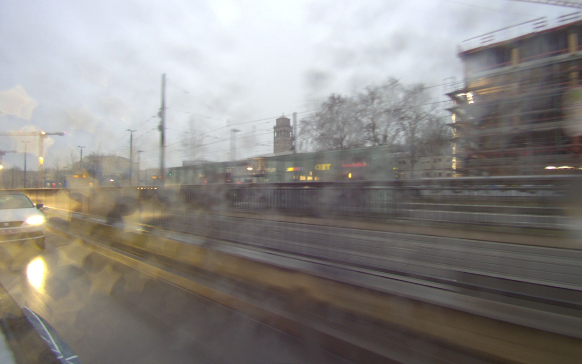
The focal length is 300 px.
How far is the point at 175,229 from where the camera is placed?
17311 millimetres

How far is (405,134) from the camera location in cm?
5168

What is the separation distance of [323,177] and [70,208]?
31.9ft

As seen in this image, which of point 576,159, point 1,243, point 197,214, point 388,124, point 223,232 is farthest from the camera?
point 388,124

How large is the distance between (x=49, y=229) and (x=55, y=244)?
3.45 metres

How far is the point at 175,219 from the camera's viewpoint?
17.3 m

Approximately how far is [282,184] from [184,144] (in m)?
7.84

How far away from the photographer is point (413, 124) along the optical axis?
46333mm

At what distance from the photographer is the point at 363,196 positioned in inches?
485

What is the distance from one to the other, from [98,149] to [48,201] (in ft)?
69.4

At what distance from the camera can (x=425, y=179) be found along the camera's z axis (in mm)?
2726

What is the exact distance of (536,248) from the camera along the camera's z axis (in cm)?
654

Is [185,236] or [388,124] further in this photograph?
[388,124]

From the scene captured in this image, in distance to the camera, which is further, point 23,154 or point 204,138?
point 204,138

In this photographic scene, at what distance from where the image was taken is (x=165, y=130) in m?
23.0

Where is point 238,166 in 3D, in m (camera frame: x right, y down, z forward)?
(-3.24, -0.92, 20.46)

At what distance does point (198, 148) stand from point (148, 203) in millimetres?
12512

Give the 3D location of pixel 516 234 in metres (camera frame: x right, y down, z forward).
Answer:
(5.15, 1.16, 6.76)

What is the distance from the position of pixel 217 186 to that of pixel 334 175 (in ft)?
29.0

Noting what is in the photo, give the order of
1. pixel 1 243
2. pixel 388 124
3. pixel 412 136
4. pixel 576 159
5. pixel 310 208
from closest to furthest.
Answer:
pixel 1 243, pixel 310 208, pixel 576 159, pixel 388 124, pixel 412 136

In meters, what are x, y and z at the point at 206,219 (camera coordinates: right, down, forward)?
(-3.99, 1.88, 15.16)

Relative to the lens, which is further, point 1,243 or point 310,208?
point 310,208

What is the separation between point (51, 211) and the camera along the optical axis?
14.4 metres
